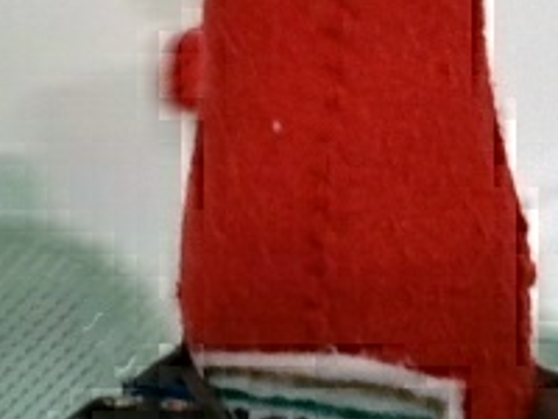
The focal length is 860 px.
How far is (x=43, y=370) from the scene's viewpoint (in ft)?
1.33

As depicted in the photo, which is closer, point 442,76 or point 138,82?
point 442,76

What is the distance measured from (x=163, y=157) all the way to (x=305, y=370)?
296 mm

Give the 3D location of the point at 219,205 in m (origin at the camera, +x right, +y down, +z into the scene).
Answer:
(-0.010, -0.001, 0.141)

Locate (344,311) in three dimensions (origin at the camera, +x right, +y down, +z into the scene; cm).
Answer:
(1.0, 1.6, 14.0)

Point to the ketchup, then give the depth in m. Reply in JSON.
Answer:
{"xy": [352, 149], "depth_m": 0.144}

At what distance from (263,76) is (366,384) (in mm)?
53

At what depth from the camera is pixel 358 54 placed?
14.6cm

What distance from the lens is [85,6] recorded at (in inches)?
16.63

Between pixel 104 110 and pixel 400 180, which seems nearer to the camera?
pixel 400 180

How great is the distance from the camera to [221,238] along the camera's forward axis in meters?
0.14

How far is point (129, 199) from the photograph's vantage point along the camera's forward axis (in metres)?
0.42

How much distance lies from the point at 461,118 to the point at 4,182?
1.017ft

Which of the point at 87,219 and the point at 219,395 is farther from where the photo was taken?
the point at 87,219

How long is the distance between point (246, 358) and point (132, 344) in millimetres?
283

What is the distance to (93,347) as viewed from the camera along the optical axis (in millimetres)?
408

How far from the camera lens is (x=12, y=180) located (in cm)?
41.1

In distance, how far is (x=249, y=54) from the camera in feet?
0.47
